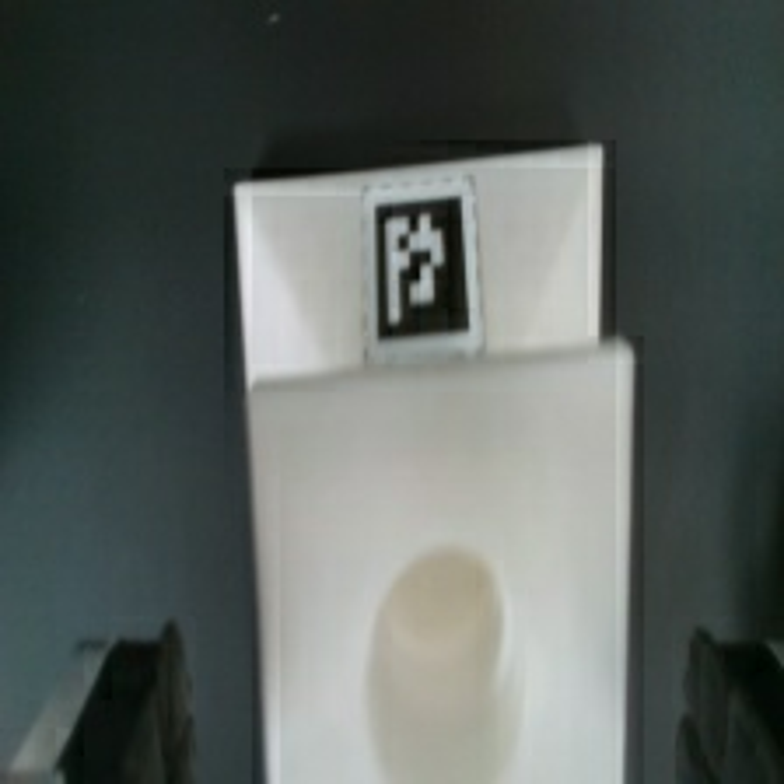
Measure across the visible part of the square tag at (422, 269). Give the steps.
Actual size ≈ 2.4 cm
Edges: (366, 273), (474, 267)
Size in the image = √((474 - 366)² + (273 - 267)²) = 108 px
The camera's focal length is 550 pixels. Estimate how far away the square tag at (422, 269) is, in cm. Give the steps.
Distance = focal length · actual size / size in the image = 550 · 2.4 / 108 = 12.2 cm
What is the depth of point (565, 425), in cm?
8.1
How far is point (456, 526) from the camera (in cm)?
8.4
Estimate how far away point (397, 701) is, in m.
0.099
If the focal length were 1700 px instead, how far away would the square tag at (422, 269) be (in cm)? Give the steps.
Distance = focal length · actual size / size in the image = 1700 · 2.4 / 108 = 37.8 cm
